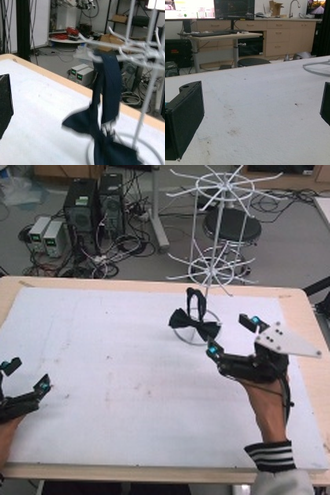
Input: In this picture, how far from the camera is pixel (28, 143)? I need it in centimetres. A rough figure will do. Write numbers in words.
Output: Thirty-four centimetres.
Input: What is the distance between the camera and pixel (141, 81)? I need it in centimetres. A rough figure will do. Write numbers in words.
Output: Two hundred eighteen centimetres.
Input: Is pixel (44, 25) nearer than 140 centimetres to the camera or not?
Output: No.
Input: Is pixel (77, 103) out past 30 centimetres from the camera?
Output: Yes.
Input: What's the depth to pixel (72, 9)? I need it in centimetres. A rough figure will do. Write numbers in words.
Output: Three hundred thirteen centimetres.
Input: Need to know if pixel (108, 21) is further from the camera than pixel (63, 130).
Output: Yes.
